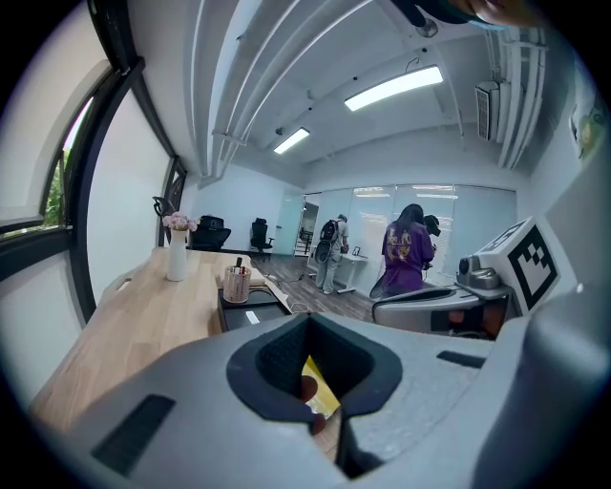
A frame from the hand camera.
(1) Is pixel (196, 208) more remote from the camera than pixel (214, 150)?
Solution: yes
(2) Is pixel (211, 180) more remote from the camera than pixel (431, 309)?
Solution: yes
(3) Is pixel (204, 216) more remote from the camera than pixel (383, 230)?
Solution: no
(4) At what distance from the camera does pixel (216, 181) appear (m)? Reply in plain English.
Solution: From the look of it, pixel (216, 181) is 3.30 meters from the camera.
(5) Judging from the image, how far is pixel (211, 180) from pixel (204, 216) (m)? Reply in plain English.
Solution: Pixel (211, 180) and pixel (204, 216) sit about 2.46 meters from each other.
